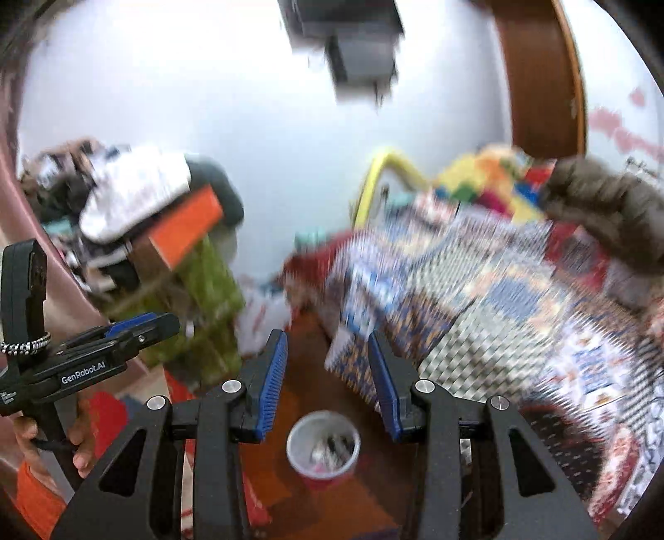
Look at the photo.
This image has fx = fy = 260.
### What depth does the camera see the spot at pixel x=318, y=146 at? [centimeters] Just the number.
117.8

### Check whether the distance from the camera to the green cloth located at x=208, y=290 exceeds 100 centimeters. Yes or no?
No.

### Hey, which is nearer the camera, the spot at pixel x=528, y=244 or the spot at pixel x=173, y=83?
spot at pixel x=528, y=244

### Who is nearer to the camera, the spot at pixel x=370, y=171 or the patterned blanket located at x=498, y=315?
patterned blanket located at x=498, y=315

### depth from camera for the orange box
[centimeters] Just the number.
58.5

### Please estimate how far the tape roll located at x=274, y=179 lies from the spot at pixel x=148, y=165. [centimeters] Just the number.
Tape roll not visible.

